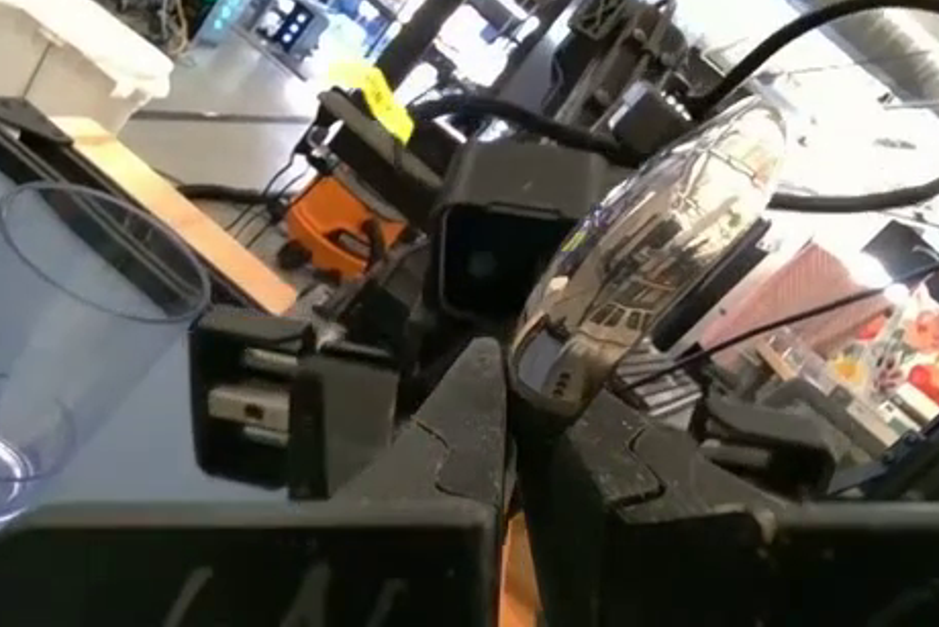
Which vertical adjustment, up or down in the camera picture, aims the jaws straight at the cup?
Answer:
Down.
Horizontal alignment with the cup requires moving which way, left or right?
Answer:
Left.
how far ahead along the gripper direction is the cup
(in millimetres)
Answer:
125 mm.
